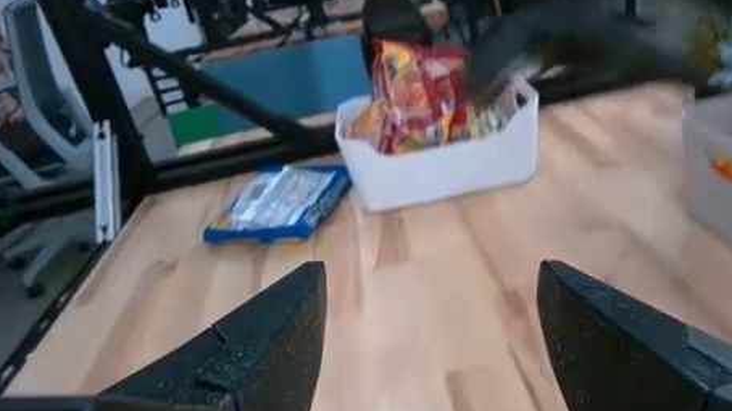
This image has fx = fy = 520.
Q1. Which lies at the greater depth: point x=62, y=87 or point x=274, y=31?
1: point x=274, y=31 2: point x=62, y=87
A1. 2

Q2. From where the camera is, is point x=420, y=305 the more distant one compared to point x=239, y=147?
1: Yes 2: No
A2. 2

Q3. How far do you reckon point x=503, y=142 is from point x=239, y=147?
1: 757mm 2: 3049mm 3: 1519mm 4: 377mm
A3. 4

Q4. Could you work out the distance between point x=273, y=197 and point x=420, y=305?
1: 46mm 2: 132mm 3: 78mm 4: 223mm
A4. 4

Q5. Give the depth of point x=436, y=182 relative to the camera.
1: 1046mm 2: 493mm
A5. 2

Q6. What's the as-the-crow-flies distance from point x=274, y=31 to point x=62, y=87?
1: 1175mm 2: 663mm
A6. 1

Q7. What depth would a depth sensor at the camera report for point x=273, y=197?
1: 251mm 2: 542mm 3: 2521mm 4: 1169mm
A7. 2

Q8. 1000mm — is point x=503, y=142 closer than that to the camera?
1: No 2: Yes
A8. 2

